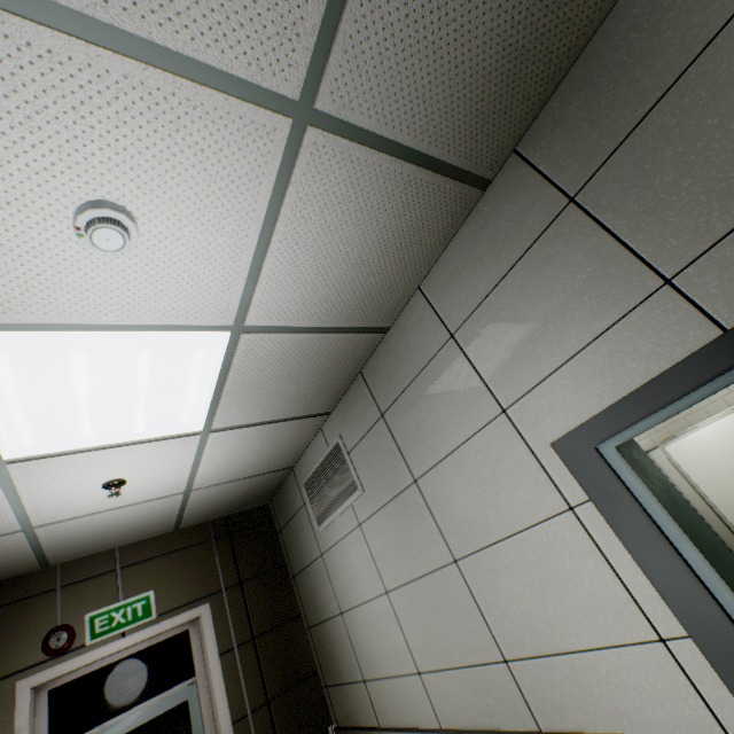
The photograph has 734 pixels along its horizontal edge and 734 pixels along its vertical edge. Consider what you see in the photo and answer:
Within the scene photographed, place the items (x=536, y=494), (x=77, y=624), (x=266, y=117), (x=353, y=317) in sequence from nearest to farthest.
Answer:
(x=266, y=117) < (x=536, y=494) < (x=353, y=317) < (x=77, y=624)

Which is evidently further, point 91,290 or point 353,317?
point 353,317

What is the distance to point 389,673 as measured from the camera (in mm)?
2637

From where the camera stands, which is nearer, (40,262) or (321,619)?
(40,262)

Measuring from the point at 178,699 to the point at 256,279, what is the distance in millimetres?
3721

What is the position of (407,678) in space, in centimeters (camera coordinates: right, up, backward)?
(27, -210, -247)

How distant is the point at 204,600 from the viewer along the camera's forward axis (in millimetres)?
3514

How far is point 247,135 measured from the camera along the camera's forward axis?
3.79 feet

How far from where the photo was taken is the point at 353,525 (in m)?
2.90

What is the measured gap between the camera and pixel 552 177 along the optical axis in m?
1.53

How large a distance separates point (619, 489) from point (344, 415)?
6.28 ft

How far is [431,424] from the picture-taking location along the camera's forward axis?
2.16 m

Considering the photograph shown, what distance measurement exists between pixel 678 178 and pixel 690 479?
4.29 metres

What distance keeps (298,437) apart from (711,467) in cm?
442

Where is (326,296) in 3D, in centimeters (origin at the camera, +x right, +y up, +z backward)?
(-21, 36, -190)

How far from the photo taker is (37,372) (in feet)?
5.03

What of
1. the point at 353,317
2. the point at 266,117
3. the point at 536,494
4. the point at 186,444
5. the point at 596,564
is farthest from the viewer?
the point at 186,444

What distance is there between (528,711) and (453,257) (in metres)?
2.27

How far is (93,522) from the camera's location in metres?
2.85

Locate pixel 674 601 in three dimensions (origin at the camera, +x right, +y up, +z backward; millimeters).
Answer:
(1059, -806, -1262)

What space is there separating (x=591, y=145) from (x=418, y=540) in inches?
87.3

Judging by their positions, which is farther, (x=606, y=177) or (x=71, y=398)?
(x=71, y=398)

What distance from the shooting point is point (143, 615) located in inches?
128
